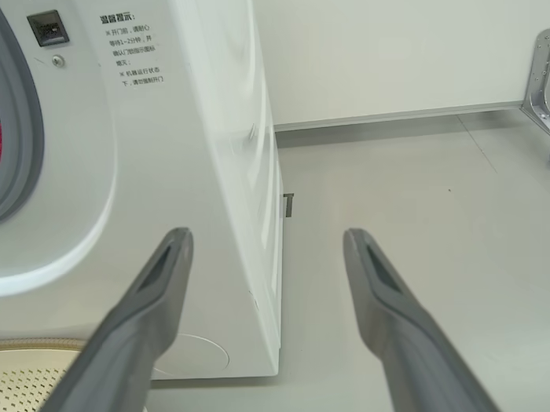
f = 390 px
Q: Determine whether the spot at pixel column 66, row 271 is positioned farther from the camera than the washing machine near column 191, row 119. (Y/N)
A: Y
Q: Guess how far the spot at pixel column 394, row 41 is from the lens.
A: 79.6 cm
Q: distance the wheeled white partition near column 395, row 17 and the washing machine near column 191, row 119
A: 65.3 cm
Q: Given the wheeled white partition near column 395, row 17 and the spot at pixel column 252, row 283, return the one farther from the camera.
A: The wheeled white partition near column 395, row 17
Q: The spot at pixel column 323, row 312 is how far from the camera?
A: 57.0 cm
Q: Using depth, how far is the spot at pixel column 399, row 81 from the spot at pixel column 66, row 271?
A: 74.3 cm
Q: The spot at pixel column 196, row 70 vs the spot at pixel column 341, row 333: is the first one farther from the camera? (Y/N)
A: N
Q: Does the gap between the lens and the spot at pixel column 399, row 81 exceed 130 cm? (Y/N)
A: N
